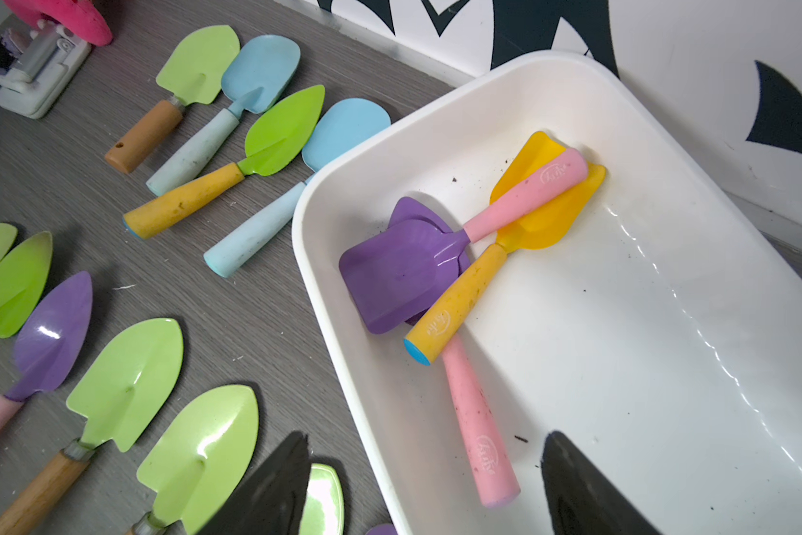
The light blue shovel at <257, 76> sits 15.3 inches from the gripper's fingertips.
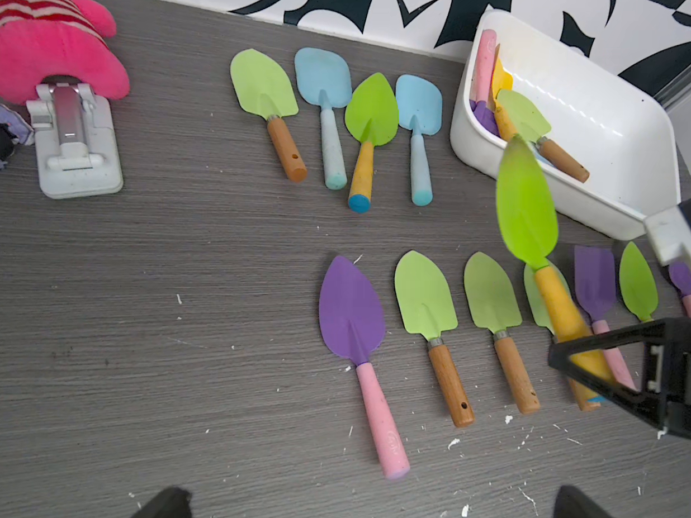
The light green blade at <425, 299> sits 13.9 inches from the gripper's fingertips.
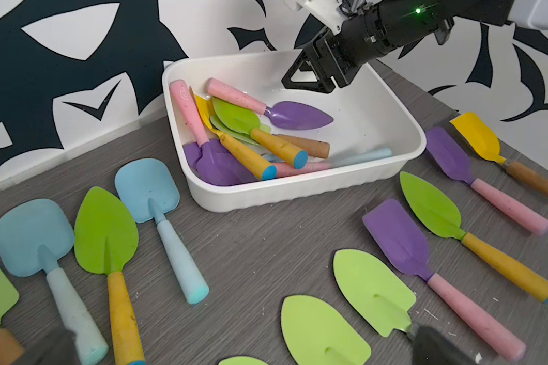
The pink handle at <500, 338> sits 16.3 inches from the gripper's fingertips.
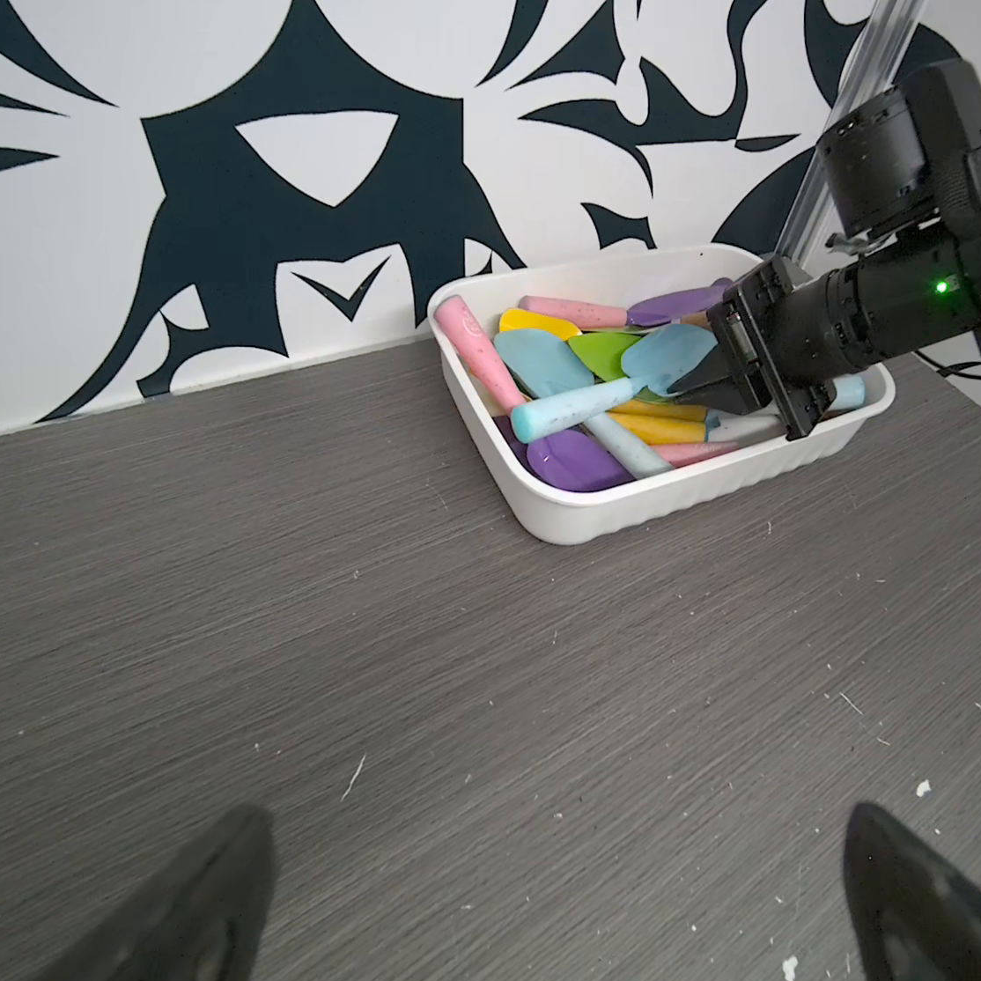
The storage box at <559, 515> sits 11.8 inches from the gripper's fingertips.
